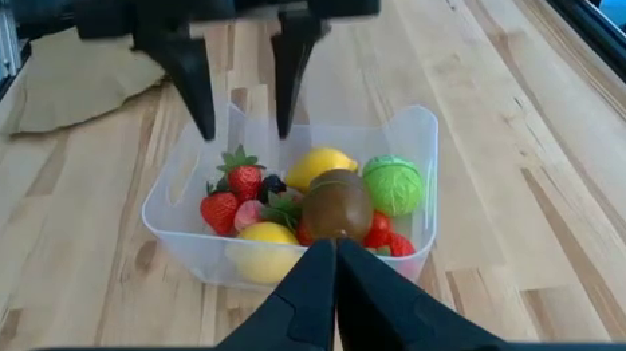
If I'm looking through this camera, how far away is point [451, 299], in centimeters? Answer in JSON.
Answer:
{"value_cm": 32}
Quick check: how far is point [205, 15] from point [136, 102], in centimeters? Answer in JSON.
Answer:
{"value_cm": 31}
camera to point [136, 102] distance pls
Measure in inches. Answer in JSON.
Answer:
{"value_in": 20}
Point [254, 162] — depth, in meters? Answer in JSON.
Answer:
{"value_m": 0.40}
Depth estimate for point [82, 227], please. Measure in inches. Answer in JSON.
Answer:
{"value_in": 16}
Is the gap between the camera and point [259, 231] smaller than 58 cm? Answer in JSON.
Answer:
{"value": true}
